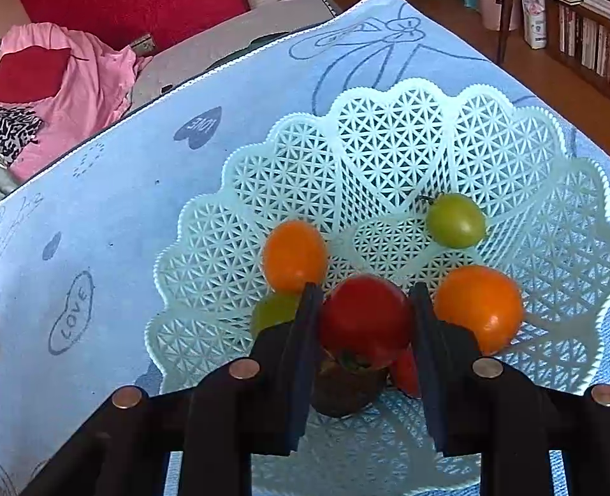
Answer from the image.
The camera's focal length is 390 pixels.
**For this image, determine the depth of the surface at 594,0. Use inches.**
That's 36.7 inches.

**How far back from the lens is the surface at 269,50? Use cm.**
Depth: 47.6 centimetres.

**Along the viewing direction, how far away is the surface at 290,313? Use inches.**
Approximately 7.0 inches.

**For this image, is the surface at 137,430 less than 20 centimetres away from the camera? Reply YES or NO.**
YES

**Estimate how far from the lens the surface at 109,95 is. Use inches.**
The surface at 109,95 sits about 63.2 inches away.

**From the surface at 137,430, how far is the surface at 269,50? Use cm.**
Close to 50.7 centimetres.

